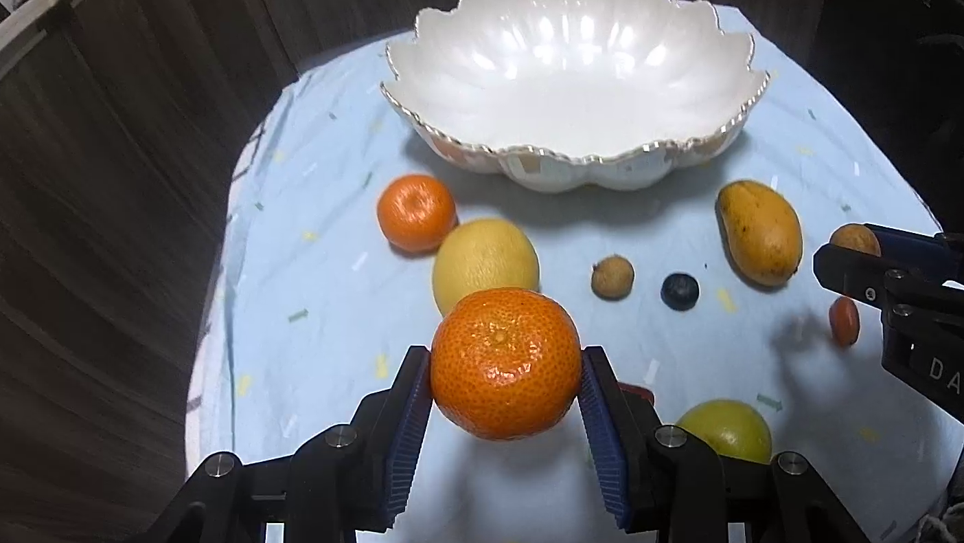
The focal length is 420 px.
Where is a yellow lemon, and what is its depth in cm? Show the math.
Position in the image: (488, 252)
Edge pixels: (431, 275), (533, 248)
Size in pixels = √((533 − 431)² + (275 − 248)²) = 106 px
Real size ≈ 5.1 cm
Distance from the camera = focal length × real size / size in pixels = 420 × 5.1 / 106 = 20.2 cm
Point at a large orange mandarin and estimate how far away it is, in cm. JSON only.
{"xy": [507, 352], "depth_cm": 10.4}
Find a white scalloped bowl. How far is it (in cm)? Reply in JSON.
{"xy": [542, 82], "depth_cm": 35.1}
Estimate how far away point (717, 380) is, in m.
0.190
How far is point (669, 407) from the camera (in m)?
0.186
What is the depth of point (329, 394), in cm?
20.8
